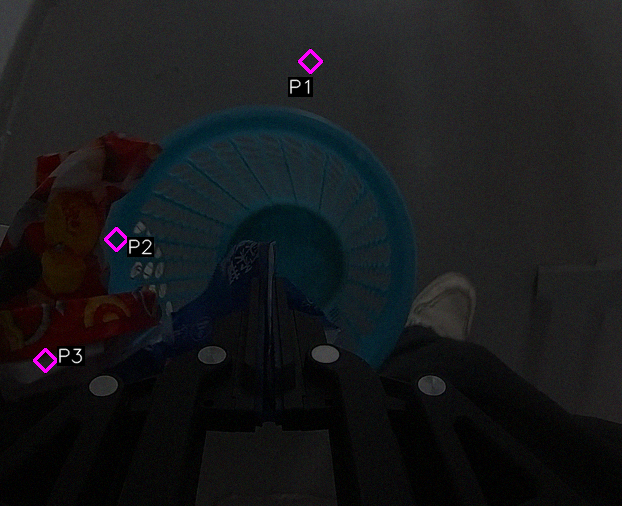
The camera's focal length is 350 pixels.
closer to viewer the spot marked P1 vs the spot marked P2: The spot marked P2.
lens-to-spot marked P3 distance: 4.4 inches.
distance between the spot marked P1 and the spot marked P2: 16.9 inches.
